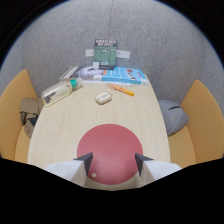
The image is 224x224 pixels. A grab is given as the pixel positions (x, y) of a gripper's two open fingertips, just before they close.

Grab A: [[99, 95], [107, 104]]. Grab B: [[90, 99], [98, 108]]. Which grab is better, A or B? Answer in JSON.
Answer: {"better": "A", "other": "misses"}

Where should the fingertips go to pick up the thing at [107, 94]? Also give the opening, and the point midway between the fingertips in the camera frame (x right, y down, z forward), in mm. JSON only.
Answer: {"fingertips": [[93, 97], [114, 102]], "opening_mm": 86, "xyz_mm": [-32, -50, 330]}

